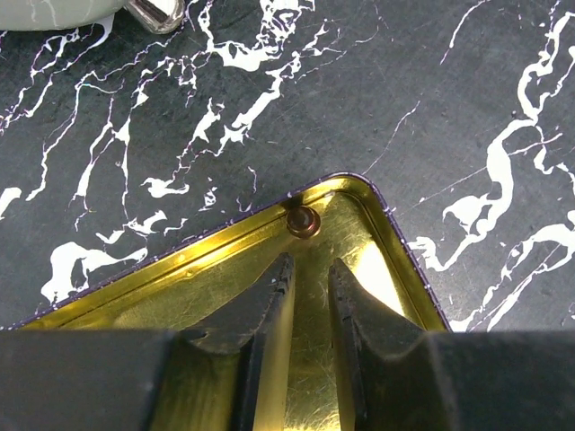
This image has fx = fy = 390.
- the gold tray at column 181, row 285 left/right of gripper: Left.
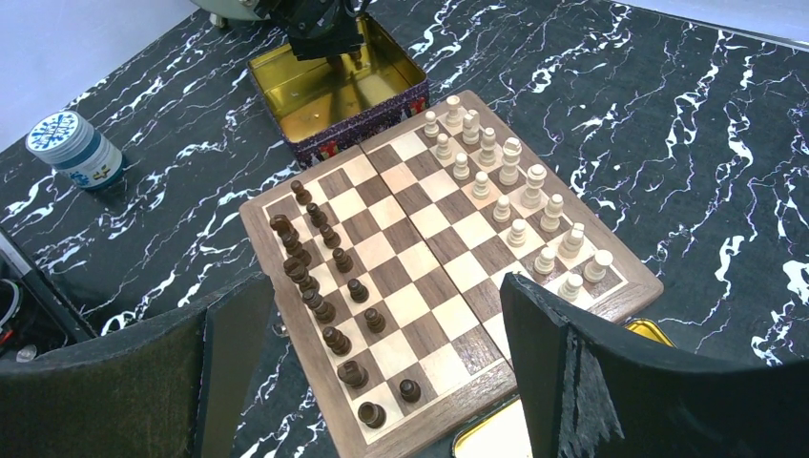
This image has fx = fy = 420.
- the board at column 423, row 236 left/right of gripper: Right.
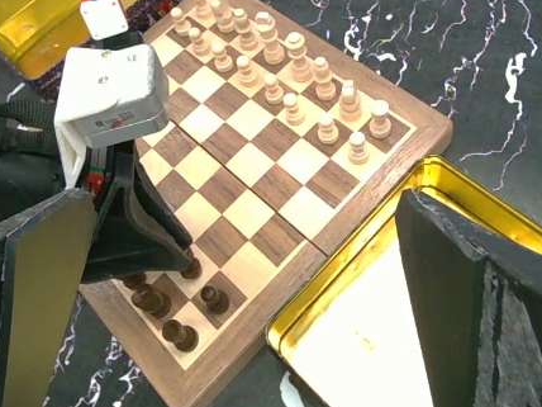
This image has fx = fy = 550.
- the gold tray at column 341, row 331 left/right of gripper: Right.
